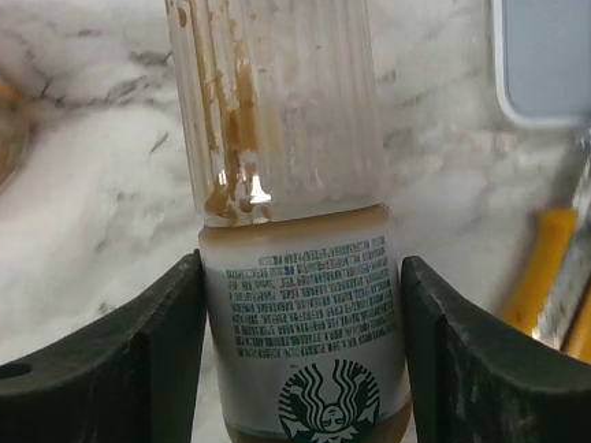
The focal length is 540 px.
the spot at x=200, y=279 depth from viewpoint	13.2 centimeters.
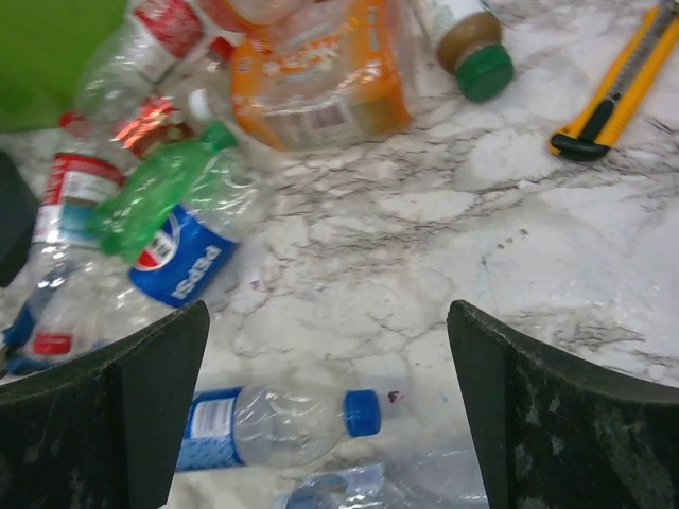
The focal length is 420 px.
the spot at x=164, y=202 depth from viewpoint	36.0 centimeters.
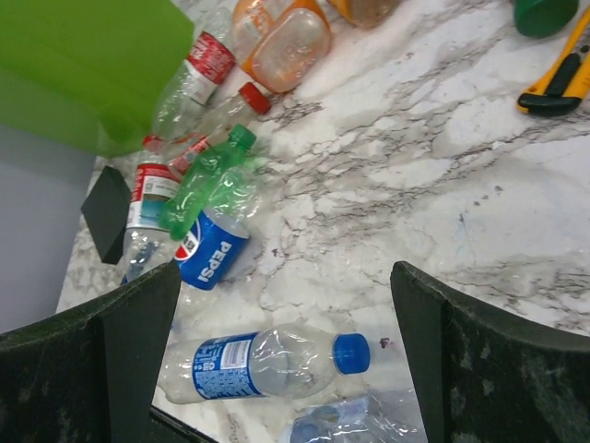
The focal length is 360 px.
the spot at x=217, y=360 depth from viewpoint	33.3 centimeters.
